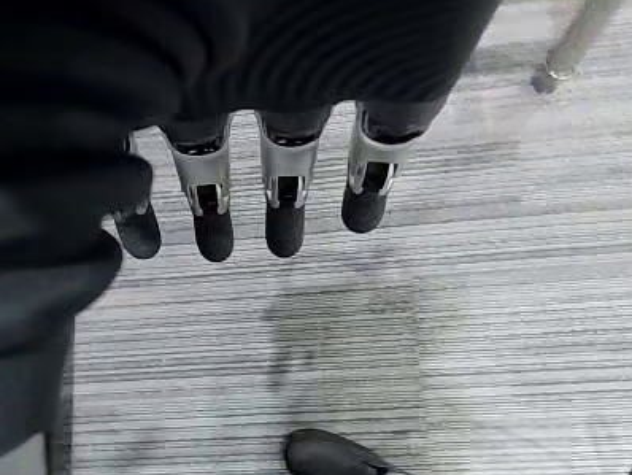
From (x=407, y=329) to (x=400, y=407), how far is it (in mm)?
96

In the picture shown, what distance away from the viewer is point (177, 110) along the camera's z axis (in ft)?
0.274

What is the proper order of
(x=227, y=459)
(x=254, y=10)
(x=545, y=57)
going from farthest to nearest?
(x=545, y=57)
(x=227, y=459)
(x=254, y=10)

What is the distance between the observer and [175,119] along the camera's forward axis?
0.097m

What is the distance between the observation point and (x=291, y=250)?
0.199 m

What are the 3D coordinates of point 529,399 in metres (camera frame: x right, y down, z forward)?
(0.251, 0.194, 0.612)

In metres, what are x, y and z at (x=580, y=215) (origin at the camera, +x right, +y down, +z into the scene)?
(0.314, -0.022, 0.668)

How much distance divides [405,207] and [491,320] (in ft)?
0.568

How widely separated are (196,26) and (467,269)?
2.031 feet

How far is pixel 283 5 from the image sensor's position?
72 mm

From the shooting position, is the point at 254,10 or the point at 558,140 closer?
the point at 254,10

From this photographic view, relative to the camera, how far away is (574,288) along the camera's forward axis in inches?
25.42

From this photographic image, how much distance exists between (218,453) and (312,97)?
584 millimetres

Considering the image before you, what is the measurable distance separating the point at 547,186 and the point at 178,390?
20.62 inches

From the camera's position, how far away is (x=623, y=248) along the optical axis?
2.163ft

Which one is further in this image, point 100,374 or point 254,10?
point 100,374

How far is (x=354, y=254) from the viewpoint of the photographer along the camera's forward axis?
0.649 metres

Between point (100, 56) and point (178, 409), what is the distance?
0.610m

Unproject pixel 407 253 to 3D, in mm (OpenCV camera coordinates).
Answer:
(111, 22, 651)

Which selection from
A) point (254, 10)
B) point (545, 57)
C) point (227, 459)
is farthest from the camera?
point (545, 57)

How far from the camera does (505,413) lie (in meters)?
0.607

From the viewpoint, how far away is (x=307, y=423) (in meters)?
0.596
